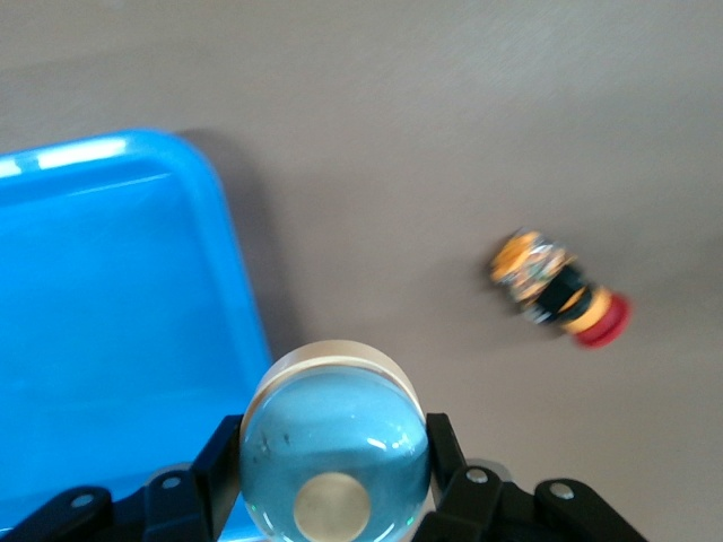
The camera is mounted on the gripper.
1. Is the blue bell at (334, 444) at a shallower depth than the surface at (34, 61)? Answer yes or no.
yes
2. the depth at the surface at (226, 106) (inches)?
9 inches, roughly.
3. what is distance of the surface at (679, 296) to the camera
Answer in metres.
Approximately 0.28 metres.
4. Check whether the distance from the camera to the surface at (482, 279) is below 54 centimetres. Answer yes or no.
yes
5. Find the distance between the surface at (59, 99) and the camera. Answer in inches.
Looks like 9 inches.
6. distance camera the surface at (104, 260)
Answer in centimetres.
It's 25 centimetres away.
